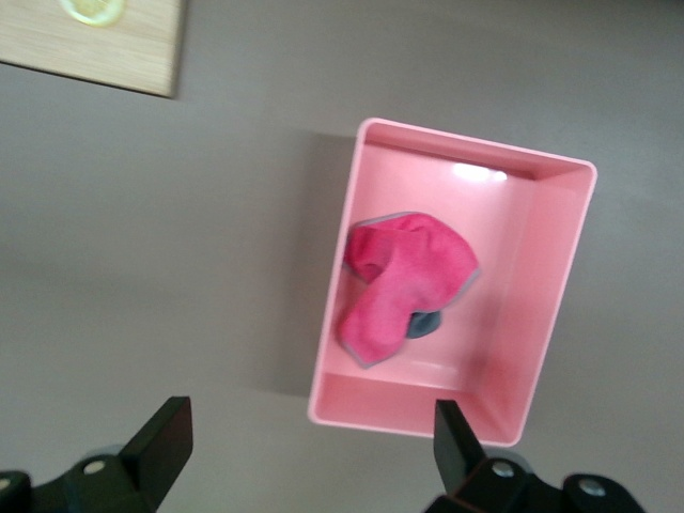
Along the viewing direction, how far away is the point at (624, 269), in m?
0.54
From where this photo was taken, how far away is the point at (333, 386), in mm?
515
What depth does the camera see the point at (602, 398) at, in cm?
57
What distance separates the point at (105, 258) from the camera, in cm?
50
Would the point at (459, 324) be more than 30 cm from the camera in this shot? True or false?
true
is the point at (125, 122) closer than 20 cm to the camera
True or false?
false
